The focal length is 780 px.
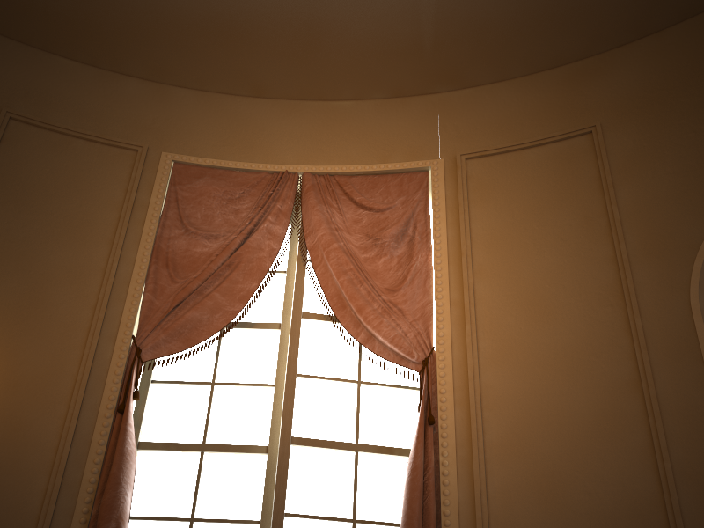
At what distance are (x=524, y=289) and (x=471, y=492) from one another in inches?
36.4

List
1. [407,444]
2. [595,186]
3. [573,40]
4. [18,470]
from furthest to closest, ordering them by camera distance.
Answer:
[573,40]
[595,186]
[407,444]
[18,470]

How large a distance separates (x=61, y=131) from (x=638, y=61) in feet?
9.35

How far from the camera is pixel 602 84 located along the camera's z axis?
12.7 ft

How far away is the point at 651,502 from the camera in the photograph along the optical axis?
2673 mm

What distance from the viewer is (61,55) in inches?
163

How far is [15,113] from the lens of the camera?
150 inches

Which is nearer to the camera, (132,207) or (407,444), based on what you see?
(407,444)

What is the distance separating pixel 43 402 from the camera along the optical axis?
3.09 meters

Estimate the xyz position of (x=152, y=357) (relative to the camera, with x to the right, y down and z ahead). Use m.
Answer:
(-0.85, 0.40, 3.32)

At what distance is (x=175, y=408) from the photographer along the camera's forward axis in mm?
3431

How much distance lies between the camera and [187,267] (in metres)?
3.57

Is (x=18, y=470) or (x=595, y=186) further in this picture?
(x=595, y=186)

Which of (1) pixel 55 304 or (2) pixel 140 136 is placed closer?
(1) pixel 55 304

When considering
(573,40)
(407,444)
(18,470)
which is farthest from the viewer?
(573,40)

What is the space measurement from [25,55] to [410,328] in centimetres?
245

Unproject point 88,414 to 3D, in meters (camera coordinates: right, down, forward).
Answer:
(-1.05, 0.60, 3.10)

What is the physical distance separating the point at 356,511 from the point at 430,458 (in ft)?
1.27

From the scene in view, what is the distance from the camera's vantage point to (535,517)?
2.79m

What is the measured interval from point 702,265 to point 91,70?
3.14 metres

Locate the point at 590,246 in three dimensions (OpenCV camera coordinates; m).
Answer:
(1.03, -0.07, 3.37)

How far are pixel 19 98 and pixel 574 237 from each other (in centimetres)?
275

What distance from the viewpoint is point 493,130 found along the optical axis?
397 cm
